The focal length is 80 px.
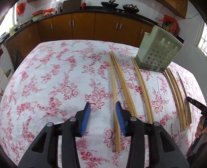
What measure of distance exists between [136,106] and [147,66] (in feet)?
0.471

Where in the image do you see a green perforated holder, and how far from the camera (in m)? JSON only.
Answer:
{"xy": [159, 57], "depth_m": 0.188}

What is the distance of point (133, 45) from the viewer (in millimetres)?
1268

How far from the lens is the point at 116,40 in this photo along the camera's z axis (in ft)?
4.048

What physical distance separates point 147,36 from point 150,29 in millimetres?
1330

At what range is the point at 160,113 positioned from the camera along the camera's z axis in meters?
0.143

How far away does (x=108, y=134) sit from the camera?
114 mm

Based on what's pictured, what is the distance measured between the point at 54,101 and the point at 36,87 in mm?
69

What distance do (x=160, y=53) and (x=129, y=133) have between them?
224mm

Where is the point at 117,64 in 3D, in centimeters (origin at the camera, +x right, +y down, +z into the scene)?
(3.9, -5.4, 21.6)

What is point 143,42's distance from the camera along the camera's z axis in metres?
0.190

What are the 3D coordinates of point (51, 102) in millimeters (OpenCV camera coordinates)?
(-102, 37, 131)

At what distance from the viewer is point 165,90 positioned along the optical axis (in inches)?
7.39

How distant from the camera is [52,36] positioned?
106.9 cm

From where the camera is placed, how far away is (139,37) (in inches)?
44.56

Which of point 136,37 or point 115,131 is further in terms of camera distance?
point 136,37

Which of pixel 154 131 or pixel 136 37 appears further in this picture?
pixel 136 37

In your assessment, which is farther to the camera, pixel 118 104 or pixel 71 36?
pixel 71 36
